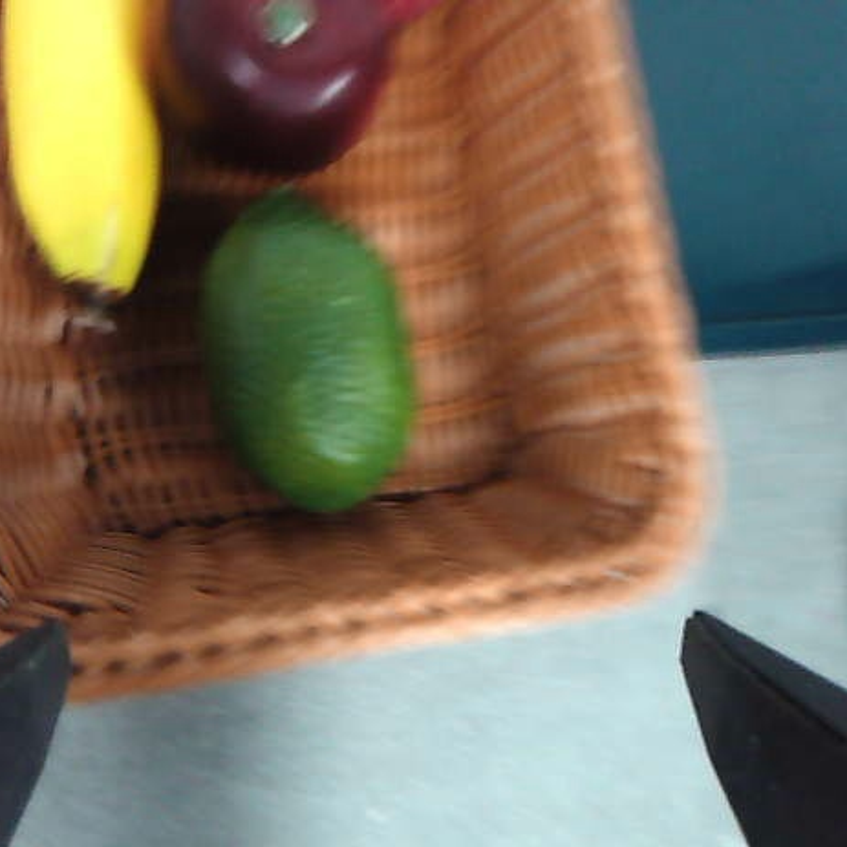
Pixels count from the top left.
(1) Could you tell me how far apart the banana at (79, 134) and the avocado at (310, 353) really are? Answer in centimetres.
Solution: Around 8.0 cm
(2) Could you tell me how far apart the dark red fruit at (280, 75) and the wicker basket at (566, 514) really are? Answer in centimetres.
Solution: Around 13.6 cm
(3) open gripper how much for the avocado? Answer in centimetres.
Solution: Around 5.3 cm
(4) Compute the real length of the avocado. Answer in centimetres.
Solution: Around 8.5 cm
